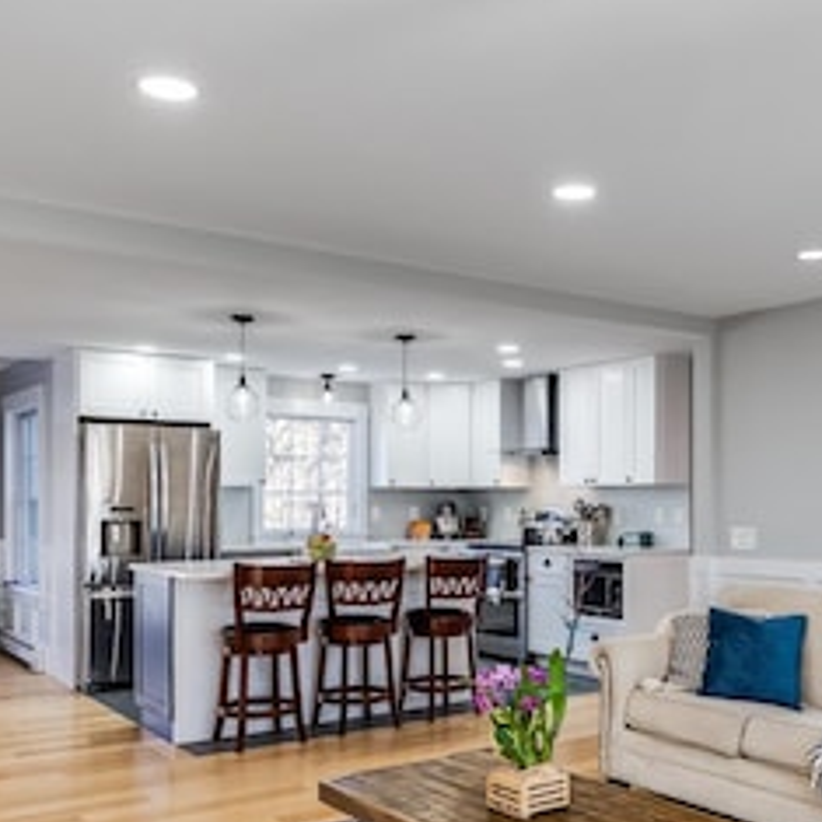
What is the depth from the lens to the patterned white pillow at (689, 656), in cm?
445.3
